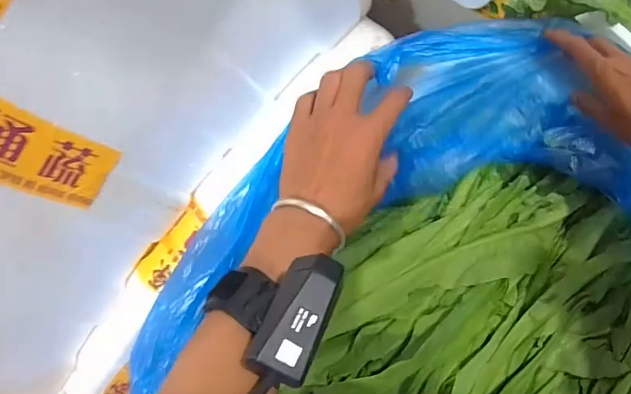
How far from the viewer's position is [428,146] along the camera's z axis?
0.405 metres

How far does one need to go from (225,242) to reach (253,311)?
13.7cm

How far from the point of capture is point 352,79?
365 mm

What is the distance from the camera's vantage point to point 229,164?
1.624ft

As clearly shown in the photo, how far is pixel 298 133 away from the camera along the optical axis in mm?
372

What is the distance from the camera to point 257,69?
1.389 ft

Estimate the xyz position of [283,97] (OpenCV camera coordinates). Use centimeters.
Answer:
(-3.3, -9.8, 47.8)

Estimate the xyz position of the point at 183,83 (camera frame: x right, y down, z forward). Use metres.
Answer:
(-0.104, -0.090, 0.371)

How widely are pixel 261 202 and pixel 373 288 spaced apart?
0.391 feet

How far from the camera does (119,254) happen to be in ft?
1.538

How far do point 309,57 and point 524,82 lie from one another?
0.656ft

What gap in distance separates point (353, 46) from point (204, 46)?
0.167 metres

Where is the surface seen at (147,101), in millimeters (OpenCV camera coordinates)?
(-130, -75, 361)

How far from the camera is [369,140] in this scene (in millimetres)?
351

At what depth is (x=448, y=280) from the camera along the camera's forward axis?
383mm

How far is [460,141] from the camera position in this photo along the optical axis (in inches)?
15.69

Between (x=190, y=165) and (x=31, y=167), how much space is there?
0.525ft
